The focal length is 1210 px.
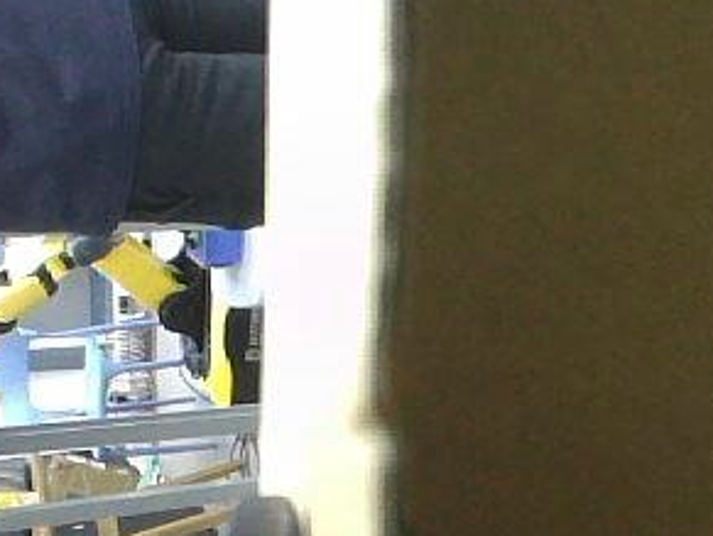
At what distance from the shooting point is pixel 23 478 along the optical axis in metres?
4.054

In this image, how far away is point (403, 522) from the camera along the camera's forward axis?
0.324 feet

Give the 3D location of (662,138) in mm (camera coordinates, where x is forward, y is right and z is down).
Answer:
(98, 24, -10)

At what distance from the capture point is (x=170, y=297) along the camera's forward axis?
4.517 meters

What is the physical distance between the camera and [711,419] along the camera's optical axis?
0.332 ft

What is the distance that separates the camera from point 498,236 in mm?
100

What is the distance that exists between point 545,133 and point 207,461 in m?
4.599

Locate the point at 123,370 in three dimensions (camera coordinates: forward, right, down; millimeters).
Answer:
(4979, -964, 427)

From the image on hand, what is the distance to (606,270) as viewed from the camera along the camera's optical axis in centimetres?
10.0

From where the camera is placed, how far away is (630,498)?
10.1 centimetres

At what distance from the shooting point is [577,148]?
99 mm

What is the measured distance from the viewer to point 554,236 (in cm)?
10.0

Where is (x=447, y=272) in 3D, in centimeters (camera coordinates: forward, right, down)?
(10.0, 0.7, 0.0)
